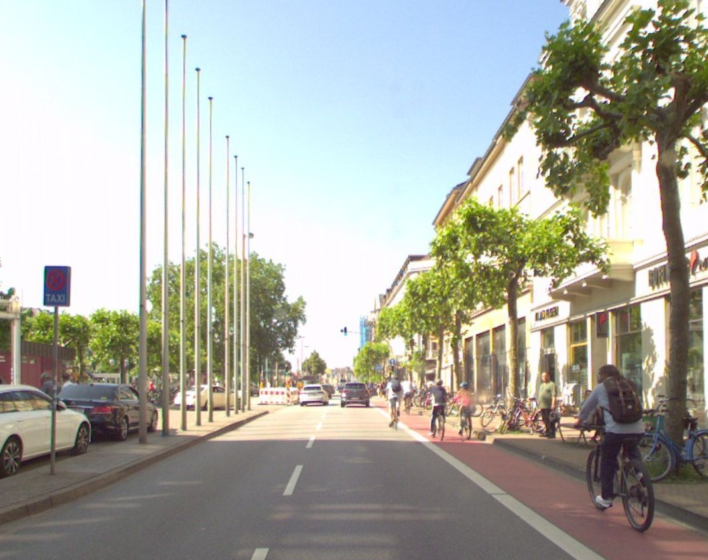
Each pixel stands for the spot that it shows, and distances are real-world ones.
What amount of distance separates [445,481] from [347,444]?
597 cm

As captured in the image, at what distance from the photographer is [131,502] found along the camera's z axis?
827 cm

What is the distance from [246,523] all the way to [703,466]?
8264mm

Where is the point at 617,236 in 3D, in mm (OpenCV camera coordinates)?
(8312, -1245, 20756)

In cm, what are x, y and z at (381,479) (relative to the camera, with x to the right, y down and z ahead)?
(42, 310, 979)

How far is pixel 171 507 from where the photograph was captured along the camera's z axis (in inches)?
304

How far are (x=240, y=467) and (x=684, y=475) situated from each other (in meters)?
7.43

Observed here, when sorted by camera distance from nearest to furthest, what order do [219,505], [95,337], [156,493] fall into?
[219,505]
[156,493]
[95,337]

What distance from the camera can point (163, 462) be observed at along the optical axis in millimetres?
12450

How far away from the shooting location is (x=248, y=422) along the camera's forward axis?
80.8ft

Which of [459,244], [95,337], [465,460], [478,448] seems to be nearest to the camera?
[465,460]

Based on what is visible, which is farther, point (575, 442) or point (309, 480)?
point (575, 442)

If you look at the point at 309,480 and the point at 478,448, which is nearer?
the point at 309,480

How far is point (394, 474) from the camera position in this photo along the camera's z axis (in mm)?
10211

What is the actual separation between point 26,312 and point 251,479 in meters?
21.3

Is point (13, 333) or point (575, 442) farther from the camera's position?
point (13, 333)

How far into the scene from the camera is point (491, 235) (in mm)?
16870

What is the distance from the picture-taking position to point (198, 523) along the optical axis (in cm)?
683

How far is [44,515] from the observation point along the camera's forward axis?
7542mm

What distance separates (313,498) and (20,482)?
445cm

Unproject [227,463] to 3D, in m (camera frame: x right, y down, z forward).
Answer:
(-2.46, 3.50, 12.00)

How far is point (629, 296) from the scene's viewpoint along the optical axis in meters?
21.3

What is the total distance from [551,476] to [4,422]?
29.2ft
